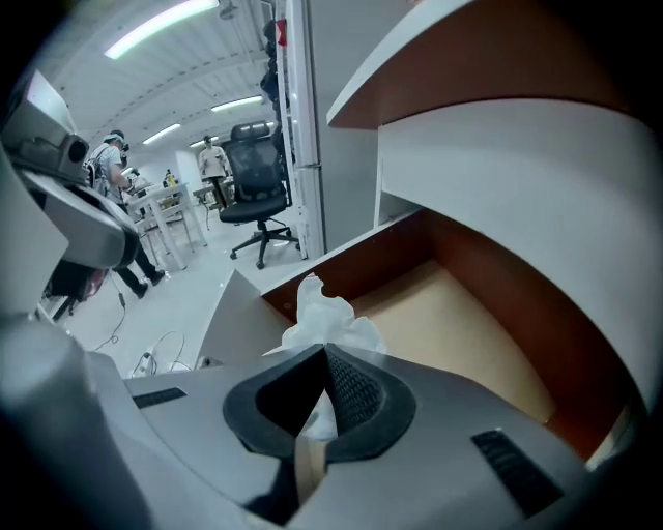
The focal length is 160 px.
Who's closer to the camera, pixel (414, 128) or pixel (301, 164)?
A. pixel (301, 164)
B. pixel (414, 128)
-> B
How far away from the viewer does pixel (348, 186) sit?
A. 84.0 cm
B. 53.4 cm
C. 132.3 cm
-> B
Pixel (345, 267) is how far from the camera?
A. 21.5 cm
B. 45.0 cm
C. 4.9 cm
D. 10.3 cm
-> A
